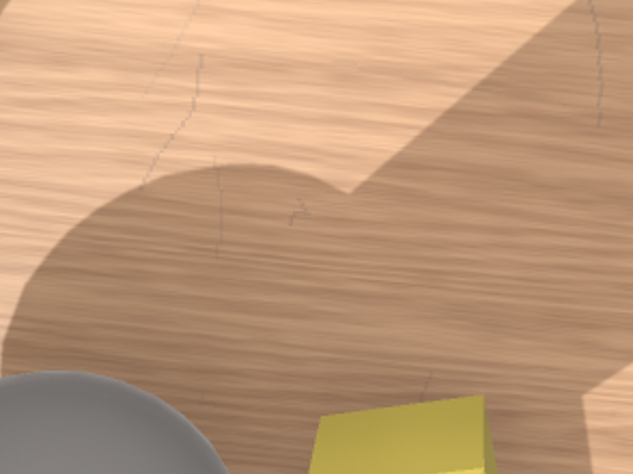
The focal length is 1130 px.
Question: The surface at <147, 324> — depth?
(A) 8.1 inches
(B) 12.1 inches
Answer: A

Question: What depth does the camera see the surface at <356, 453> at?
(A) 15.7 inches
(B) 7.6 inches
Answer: B

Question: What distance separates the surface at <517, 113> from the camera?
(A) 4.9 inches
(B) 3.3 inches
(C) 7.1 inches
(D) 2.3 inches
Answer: C

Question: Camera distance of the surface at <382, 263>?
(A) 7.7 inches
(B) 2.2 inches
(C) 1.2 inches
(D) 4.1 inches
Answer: A

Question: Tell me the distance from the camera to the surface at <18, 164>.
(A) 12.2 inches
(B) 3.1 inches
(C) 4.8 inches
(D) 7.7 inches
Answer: D

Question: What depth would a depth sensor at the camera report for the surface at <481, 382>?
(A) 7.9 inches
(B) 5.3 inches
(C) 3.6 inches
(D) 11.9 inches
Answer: A

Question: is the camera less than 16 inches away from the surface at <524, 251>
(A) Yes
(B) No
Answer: A

